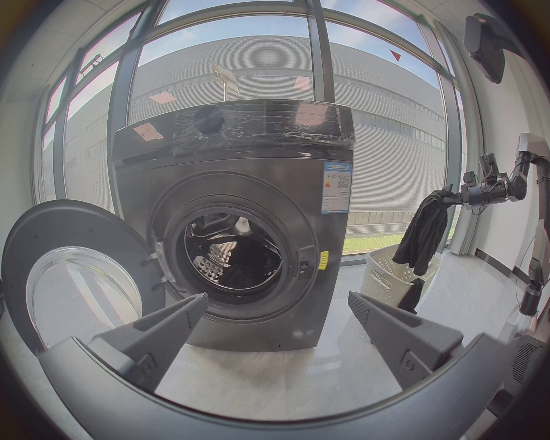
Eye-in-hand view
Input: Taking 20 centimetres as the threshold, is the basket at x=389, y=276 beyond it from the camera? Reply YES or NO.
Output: YES
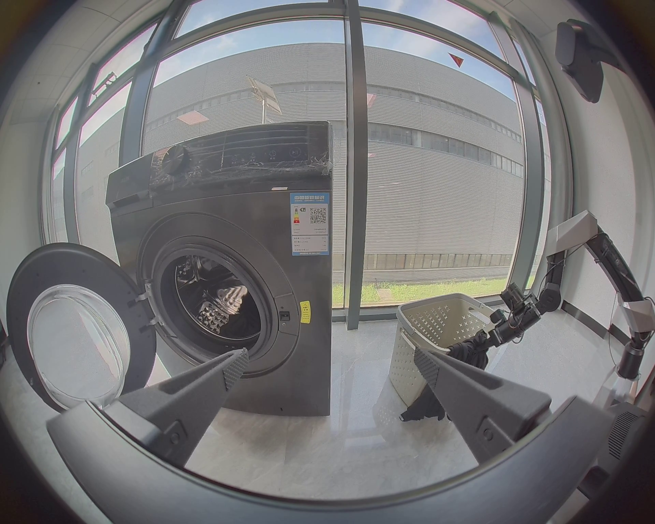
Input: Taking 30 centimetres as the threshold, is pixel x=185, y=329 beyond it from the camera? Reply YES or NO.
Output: YES
